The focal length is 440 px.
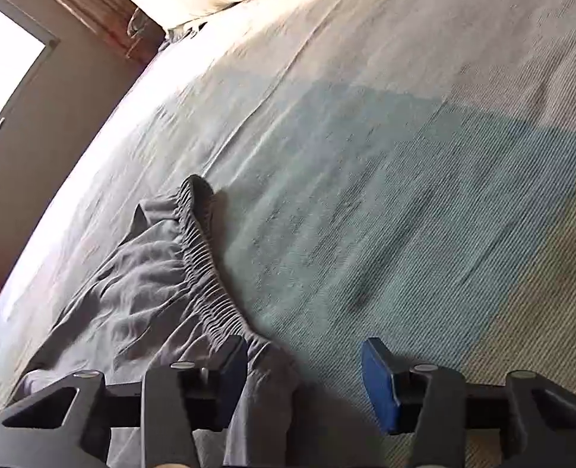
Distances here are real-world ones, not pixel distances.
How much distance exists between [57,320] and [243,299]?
409mm

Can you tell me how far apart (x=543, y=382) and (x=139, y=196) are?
0.503 meters

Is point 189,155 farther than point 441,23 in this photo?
Yes

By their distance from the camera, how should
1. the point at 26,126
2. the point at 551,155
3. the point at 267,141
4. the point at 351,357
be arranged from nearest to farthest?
the point at 551,155 → the point at 351,357 → the point at 267,141 → the point at 26,126

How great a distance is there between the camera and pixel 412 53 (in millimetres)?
248

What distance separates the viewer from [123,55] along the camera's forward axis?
2216 millimetres

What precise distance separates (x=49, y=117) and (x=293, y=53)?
2392 millimetres

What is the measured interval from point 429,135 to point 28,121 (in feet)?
8.718

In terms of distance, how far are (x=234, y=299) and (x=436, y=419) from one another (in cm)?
18.6

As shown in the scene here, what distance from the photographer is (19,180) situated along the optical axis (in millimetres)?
2298

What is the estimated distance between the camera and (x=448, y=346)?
5.57 inches

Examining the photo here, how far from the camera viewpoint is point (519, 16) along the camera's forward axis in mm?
191

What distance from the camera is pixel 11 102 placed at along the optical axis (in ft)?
7.077

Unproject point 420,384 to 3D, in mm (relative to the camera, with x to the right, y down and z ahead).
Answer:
(31, 36, 97)

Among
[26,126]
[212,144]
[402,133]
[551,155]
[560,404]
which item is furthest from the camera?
[26,126]

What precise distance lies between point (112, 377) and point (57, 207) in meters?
1.000

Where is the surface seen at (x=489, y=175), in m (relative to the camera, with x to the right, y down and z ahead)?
(0.080, -0.024, 0.163)

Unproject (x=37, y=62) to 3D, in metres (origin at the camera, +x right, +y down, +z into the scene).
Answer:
(-1.468, -1.006, 2.148)

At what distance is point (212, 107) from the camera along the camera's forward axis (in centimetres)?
49.5

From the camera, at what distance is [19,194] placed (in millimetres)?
2319

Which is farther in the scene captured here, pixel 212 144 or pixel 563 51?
pixel 212 144

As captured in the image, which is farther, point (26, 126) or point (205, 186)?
point (26, 126)

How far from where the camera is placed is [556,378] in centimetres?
10.8
